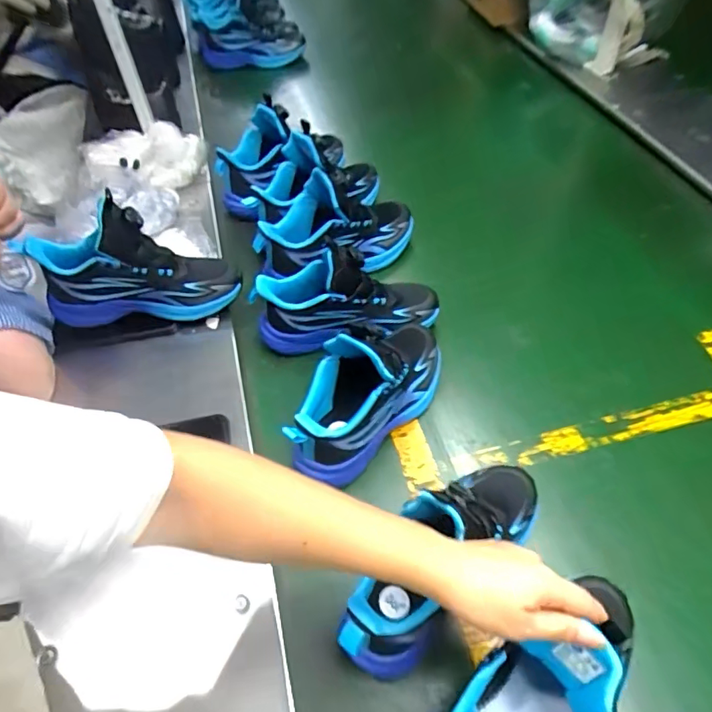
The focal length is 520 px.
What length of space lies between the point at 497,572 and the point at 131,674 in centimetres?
37.4

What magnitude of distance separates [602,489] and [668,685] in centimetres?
18.2

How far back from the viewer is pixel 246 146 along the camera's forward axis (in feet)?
3.063

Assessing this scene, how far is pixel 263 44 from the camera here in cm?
130.4

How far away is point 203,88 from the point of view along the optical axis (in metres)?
1.244

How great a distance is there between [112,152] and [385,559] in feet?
2.954

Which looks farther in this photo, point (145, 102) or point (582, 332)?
point (145, 102)

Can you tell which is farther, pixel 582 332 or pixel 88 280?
pixel 582 332

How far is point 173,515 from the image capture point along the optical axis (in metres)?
0.305

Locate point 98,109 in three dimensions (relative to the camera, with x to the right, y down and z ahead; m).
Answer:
(-0.545, -0.521, 1.089)

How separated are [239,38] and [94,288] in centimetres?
97.6

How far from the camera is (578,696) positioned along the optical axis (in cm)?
35.5

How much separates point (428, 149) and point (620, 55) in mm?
482

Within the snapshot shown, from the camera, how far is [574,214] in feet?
2.890

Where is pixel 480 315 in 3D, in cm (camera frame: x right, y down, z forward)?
(18.9, -6.2, 78.4)

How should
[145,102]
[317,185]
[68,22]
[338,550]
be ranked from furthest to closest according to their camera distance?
[68,22] > [145,102] > [317,185] > [338,550]

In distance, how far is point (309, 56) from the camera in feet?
4.380

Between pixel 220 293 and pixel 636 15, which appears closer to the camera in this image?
pixel 220 293

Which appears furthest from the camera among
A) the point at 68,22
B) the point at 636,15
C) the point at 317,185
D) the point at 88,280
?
the point at 68,22

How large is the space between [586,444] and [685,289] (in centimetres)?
39.3

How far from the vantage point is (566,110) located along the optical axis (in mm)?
1128

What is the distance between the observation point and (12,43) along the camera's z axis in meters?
1.313

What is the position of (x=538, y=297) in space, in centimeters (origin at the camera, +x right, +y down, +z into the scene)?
(28.7, -9.3, 81.3)
